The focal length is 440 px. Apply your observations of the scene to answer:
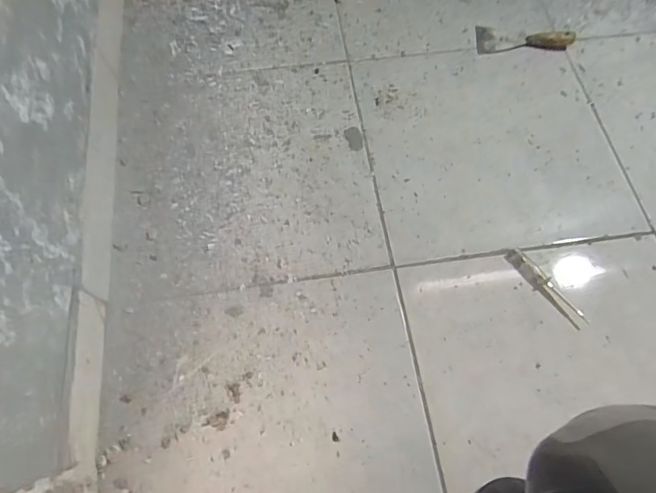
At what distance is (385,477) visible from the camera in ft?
1.749

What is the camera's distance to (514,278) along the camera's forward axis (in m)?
0.636

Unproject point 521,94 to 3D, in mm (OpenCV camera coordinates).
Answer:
(331, -260, 761)

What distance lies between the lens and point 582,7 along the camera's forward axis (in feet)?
2.759

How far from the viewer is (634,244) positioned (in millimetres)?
660

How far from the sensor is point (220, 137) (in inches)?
28.65

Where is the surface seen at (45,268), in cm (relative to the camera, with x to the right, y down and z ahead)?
(-30.6, 2.4, 48.1)

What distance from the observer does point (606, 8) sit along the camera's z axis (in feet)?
2.751

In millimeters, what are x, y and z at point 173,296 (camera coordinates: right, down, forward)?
(-218, 70, 625)

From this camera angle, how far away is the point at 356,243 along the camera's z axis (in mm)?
659

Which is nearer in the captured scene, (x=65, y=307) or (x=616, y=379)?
(x=65, y=307)

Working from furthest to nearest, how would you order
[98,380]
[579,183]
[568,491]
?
[579,183] → [98,380] → [568,491]

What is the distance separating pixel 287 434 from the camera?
55.3cm

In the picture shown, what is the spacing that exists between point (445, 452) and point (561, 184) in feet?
1.431

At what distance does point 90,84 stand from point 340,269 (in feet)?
1.485

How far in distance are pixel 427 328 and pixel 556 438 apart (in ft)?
1.237

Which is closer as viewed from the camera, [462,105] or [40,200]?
[40,200]

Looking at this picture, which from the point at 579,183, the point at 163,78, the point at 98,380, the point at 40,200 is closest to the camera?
the point at 40,200

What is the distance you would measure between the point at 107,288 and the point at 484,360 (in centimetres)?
52.7

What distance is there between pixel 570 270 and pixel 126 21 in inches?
34.34

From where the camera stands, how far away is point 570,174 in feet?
2.296

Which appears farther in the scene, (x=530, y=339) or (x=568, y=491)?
(x=530, y=339)

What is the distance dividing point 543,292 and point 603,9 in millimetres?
593
